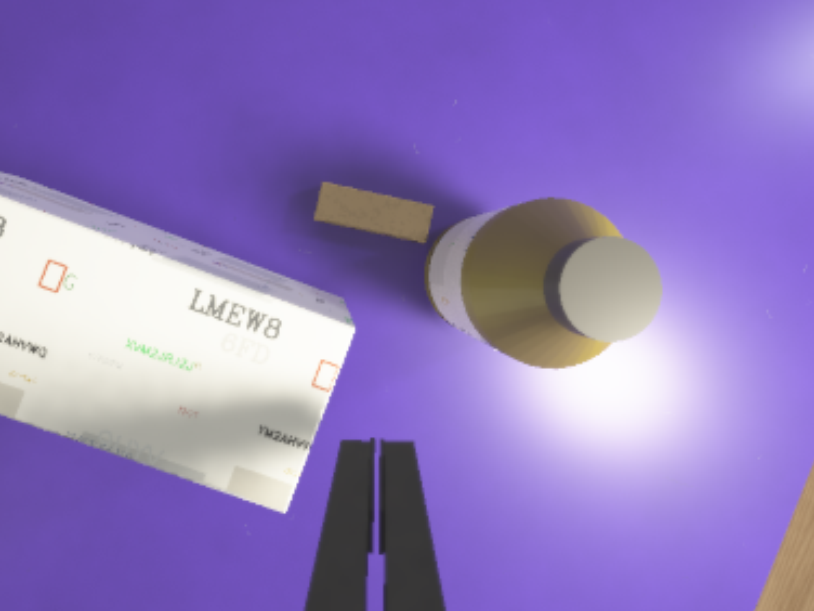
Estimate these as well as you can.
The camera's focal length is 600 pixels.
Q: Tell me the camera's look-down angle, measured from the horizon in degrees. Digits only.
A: 81
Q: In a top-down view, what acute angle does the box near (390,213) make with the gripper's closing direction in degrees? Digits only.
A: 11
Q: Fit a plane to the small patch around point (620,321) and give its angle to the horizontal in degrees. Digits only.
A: 0
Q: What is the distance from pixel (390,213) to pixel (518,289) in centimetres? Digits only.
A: 11.3
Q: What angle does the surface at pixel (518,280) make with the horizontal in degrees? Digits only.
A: 58
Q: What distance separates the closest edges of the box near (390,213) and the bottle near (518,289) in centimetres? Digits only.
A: 0.5
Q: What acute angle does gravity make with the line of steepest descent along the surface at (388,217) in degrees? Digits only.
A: 90
